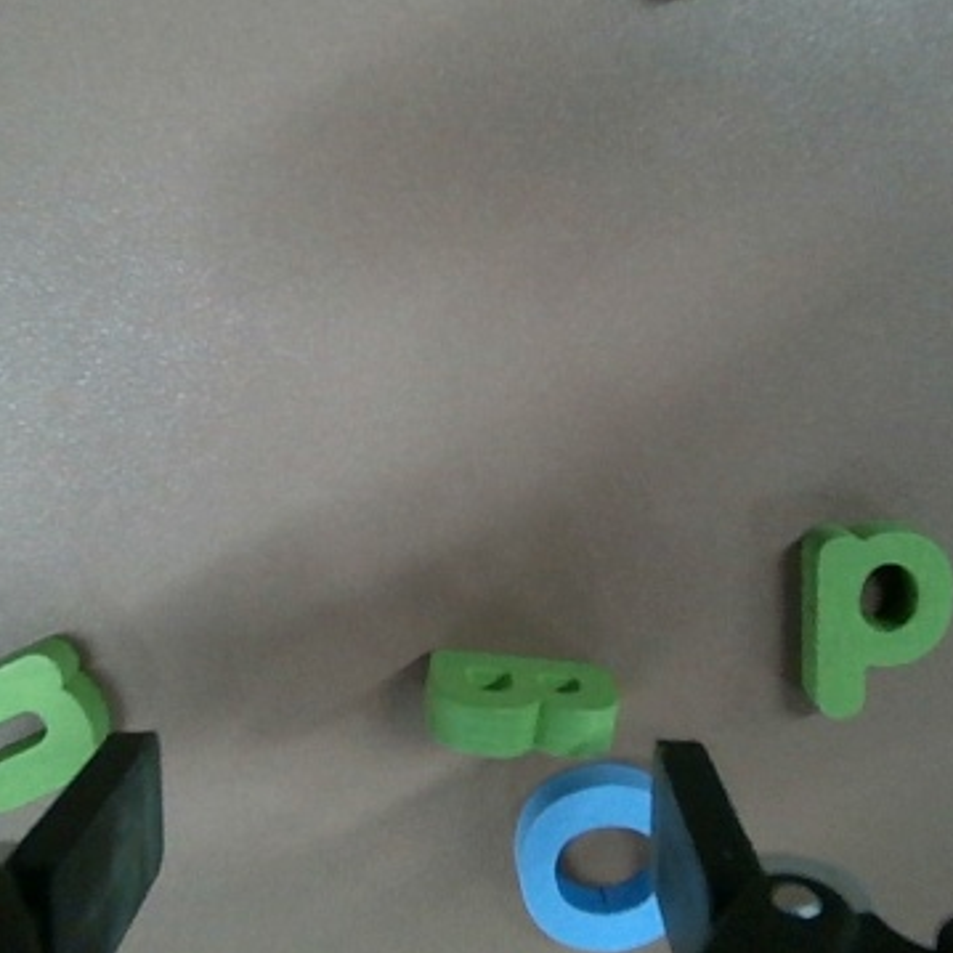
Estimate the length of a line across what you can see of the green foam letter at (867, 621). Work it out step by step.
Physical size: about 2.5 cm
Edge pixels: (803, 621), (949, 621)
Apparent size = 949 - 803 = 146 px
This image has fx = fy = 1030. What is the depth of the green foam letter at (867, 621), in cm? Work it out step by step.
Depth = focal length * physical size / apparent size = 1030 * 2.5 / 146 = 17.6 cm
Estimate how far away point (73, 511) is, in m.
0.173
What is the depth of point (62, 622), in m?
0.176
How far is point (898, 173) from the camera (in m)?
0.171
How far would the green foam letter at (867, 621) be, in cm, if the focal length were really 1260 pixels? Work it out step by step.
Depth = focal length * physical size / apparent size = 1260 * 2.5 / 146 = 21.6 cm
